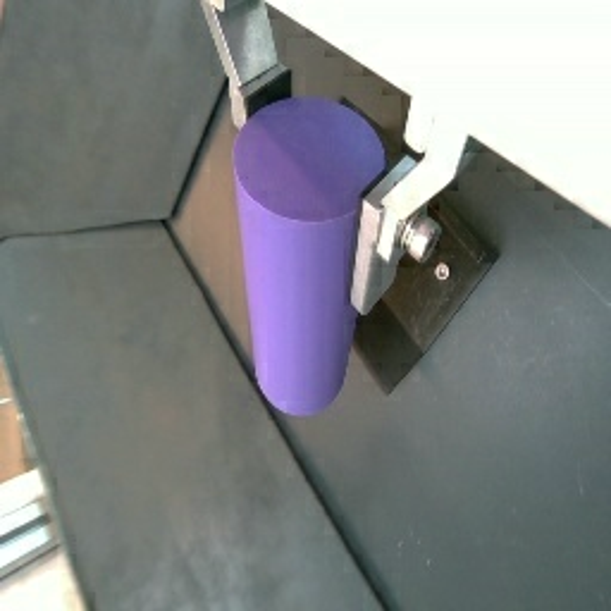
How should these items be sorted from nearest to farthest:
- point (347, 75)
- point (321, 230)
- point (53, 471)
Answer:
point (321, 230), point (347, 75), point (53, 471)

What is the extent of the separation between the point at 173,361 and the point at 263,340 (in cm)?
26.9

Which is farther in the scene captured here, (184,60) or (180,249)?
(180,249)

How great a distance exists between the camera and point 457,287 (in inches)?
10.81

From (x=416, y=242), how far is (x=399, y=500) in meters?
0.259

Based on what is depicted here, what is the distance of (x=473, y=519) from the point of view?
0.284 meters

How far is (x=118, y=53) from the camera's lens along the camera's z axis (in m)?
0.374

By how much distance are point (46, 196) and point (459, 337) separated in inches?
18.19

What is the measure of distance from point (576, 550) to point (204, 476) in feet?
0.981

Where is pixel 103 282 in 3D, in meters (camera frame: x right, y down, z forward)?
(-0.228, -0.020, 0.433)

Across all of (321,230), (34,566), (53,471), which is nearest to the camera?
(321,230)

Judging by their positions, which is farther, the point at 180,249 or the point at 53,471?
the point at 180,249

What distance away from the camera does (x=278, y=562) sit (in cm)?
33.3

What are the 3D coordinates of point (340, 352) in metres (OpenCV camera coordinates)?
(0.018, 0.015, 0.165)

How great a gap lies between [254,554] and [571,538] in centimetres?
24.6

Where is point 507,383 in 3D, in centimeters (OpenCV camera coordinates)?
(15.0, 4.2, 26.6)

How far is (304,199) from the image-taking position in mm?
110

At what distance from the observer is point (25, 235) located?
0.458 meters

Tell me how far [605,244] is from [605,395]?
72 millimetres

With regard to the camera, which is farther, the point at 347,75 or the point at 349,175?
the point at 347,75

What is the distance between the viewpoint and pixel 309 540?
1.111ft

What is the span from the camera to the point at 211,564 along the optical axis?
1.090ft

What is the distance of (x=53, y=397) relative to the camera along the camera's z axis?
385mm
